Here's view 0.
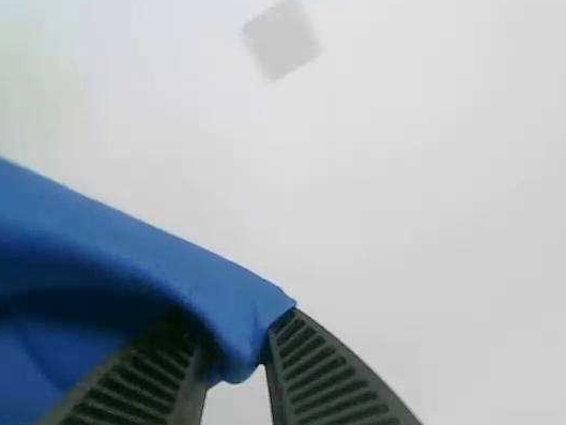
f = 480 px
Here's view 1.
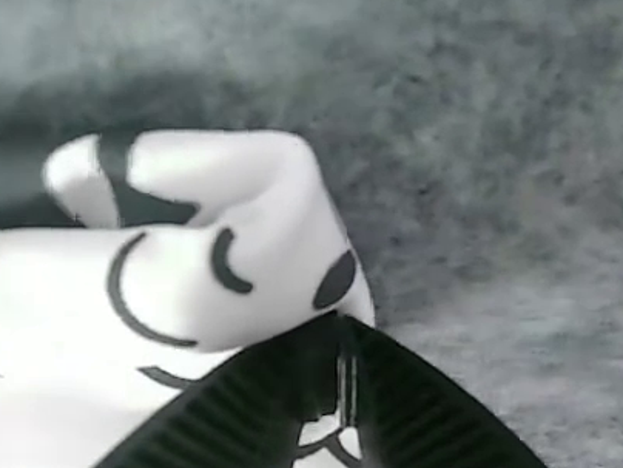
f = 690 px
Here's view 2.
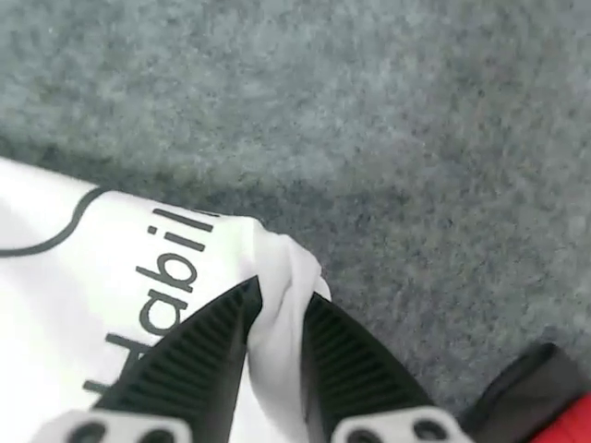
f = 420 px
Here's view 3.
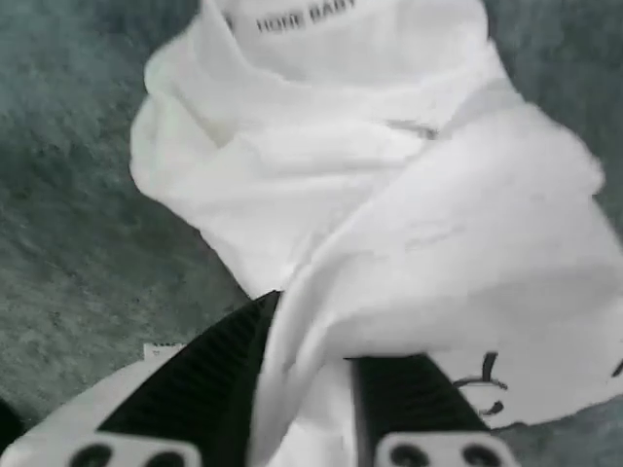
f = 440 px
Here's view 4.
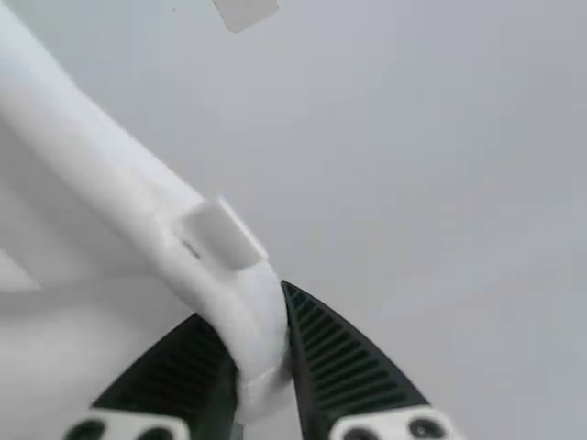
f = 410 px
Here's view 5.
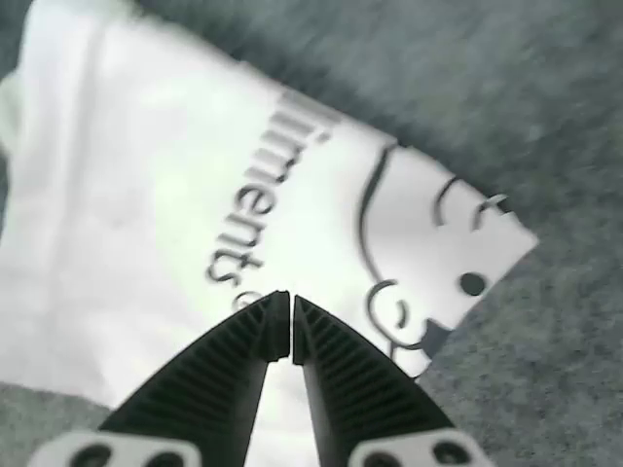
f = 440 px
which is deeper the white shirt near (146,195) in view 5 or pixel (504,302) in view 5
pixel (504,302) in view 5
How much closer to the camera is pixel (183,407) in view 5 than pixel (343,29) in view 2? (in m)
0.06 m
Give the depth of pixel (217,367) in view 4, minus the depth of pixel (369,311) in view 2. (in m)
-0.07 m
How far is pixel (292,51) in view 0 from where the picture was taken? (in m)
0.43 m
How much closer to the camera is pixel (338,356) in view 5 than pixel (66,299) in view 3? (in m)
0.09 m
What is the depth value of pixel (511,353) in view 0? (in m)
0.45 m
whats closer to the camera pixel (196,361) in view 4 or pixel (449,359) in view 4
pixel (196,361) in view 4
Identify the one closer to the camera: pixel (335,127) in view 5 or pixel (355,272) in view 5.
pixel (335,127) in view 5
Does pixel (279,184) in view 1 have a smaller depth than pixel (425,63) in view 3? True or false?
true
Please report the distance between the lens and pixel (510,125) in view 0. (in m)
0.42 m
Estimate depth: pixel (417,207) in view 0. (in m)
0.44 m
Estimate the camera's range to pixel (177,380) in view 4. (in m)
0.09 m
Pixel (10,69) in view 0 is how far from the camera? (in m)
0.44 m
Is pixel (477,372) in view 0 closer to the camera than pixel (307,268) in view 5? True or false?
false
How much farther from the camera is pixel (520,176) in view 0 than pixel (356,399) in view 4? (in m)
0.34 m
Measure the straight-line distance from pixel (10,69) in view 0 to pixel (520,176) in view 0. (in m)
0.47 m
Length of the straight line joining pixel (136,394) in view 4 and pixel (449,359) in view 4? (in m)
0.28 m
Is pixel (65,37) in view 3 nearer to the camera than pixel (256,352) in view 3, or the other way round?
pixel (256,352) in view 3
